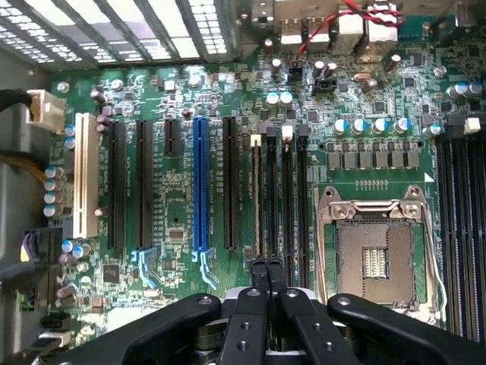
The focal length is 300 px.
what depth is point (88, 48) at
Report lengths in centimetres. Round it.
20 cm
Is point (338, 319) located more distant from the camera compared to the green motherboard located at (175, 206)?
no
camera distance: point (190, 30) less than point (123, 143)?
yes
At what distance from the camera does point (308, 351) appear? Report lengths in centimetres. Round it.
7 cm
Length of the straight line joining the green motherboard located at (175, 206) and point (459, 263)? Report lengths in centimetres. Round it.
19 cm
